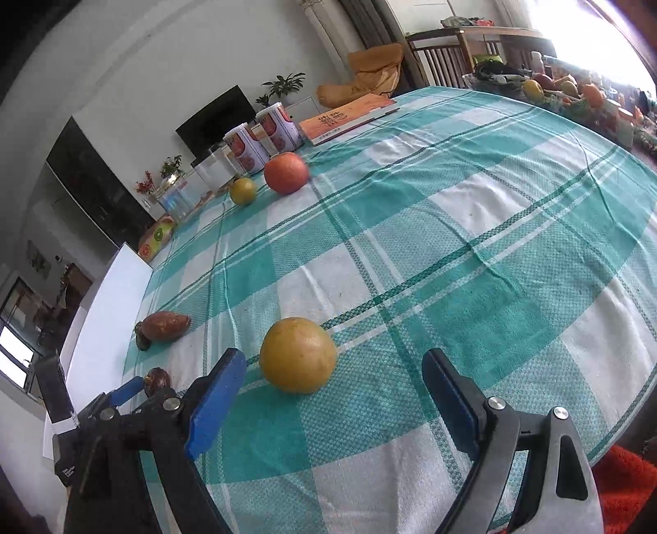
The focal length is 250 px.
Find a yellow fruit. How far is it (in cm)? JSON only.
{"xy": [298, 355], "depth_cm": 13.8}
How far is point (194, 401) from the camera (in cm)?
7.2
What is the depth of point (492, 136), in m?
0.25
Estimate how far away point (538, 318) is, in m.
0.12
